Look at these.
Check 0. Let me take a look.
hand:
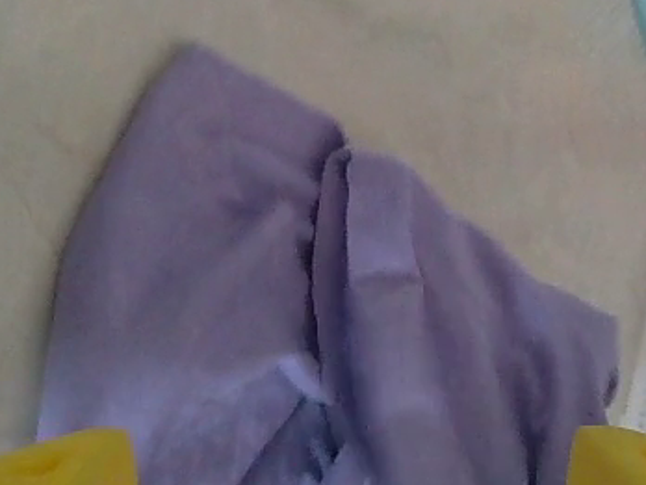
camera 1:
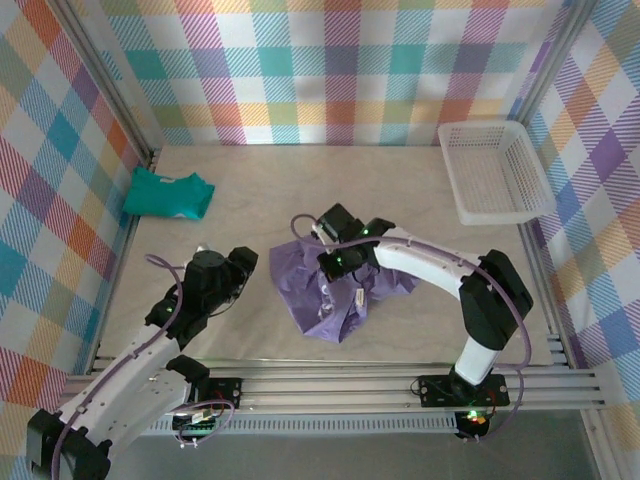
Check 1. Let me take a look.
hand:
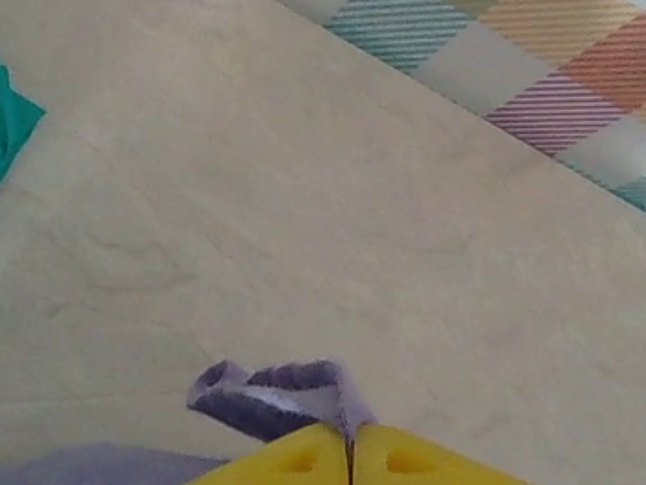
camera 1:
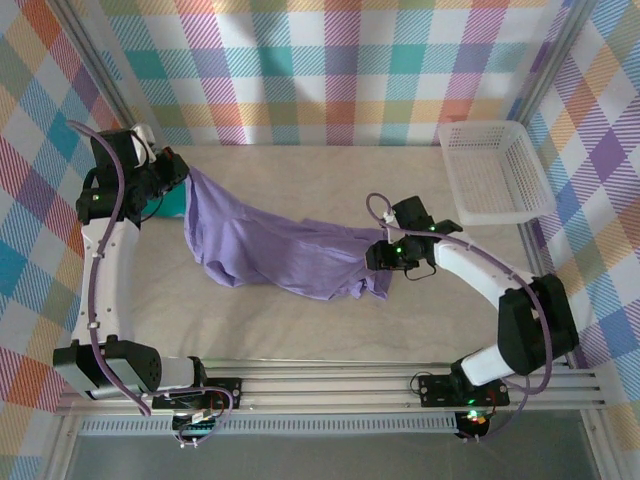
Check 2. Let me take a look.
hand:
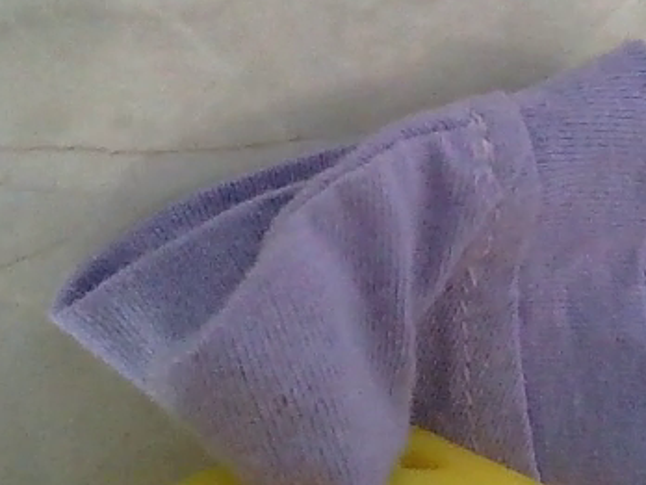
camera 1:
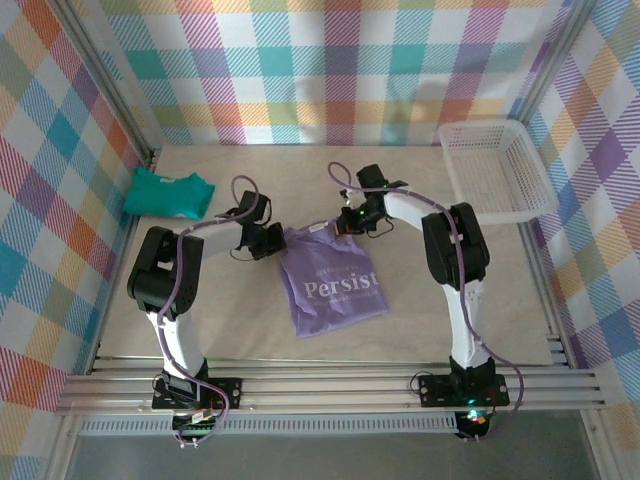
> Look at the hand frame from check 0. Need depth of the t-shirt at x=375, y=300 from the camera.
About 28.0 centimetres from the camera.
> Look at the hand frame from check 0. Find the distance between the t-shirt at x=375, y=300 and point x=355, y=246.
Looks like 2.2 centimetres.
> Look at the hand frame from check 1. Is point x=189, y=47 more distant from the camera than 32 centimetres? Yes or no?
yes
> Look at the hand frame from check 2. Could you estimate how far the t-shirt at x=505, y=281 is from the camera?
I'd estimate 8.6 centimetres.
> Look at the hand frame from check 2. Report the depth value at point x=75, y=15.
It's about 6.8 centimetres away.
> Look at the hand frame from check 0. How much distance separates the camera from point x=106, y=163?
The camera is 23.0 centimetres from point x=106, y=163.
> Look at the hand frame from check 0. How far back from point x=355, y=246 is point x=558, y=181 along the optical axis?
The gap is 22.3 centimetres.
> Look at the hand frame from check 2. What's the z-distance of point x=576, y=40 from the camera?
Maybe 9.4 centimetres.
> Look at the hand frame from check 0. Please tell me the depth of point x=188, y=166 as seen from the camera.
It's about 24.9 centimetres away.
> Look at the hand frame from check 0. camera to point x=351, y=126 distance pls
Approximately 32.4 centimetres.
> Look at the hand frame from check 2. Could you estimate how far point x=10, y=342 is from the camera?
7.3 centimetres, roughly.
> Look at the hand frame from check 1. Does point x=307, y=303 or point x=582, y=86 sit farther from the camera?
That would be point x=582, y=86.
